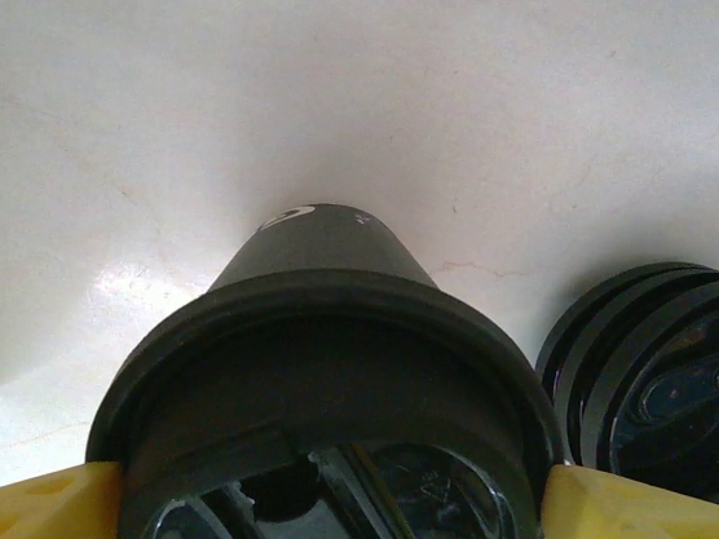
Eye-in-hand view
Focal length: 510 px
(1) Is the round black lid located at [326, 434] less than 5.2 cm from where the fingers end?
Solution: Yes.
